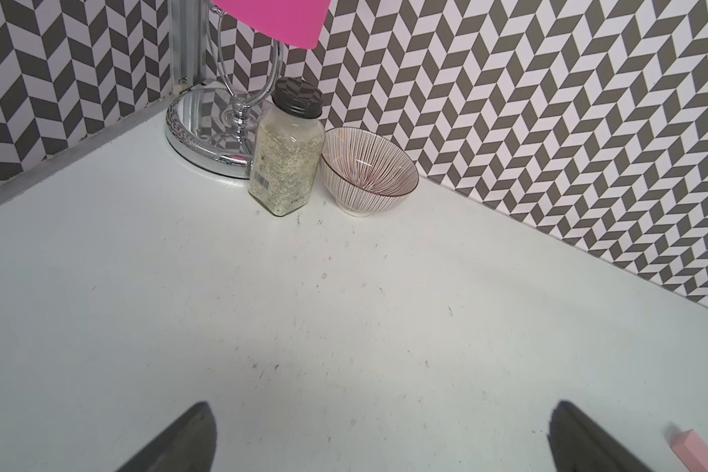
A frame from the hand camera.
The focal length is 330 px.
If the pink bar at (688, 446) and the spice jar swapped places, on which side of the spice jar would the pink bar then be in the image, left or right?
Left

Scanning the image from right to left, would you reach the spice jar after or before the gripper?
After

For a loop over y counting up from 0 in top-left-origin pixel coordinates, which is reached first, the spice jar or the pink bar?
The spice jar

Working up from the photo's lower edge, would the pink bar be met later than the spice jar?
No

Splitting the photo into two halves along a vertical line through the gripper, is the pink bar missing from the right or left part?
Left

